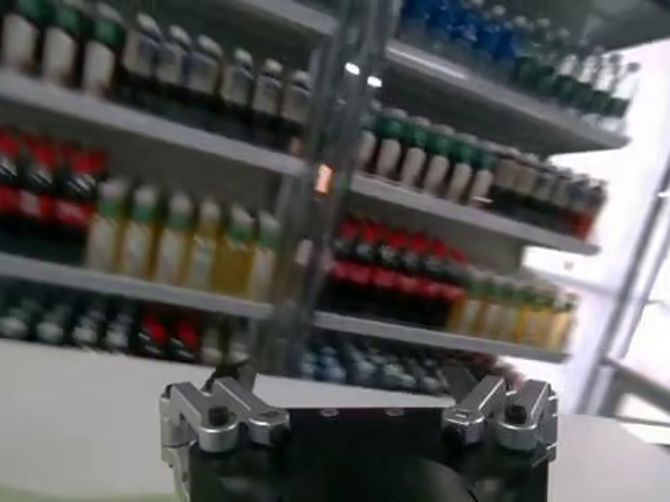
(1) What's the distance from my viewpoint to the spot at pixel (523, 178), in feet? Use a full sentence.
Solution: The estimated depth of the spot at pixel (523, 178) from the camera is 4.4 ft.
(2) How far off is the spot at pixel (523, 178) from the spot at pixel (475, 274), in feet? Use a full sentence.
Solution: The straight-line distance between the spot at pixel (475, 274) and the spot at pixel (523, 178) is 1.0 ft.
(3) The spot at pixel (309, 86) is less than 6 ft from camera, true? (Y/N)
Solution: Y
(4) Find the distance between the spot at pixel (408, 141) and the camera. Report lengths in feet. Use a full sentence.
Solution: The spot at pixel (408, 141) is at a depth of 4.0 ft.
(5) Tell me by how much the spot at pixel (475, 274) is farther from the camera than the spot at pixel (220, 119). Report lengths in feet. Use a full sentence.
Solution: The additional distance from the camera to the spot at pixel (475, 274), beyond the spot at pixel (220, 119), is 0.8 ft.
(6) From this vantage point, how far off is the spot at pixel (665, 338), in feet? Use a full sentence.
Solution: From the viewpoint of this photo, the spot at pixel (665, 338) is 8.2 ft away.
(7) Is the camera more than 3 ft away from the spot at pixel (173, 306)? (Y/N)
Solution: Y
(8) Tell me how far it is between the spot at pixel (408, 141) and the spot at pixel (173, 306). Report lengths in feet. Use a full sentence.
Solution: The straight-line distance between the spot at pixel (408, 141) and the spot at pixel (173, 306) is 2.6 ft.
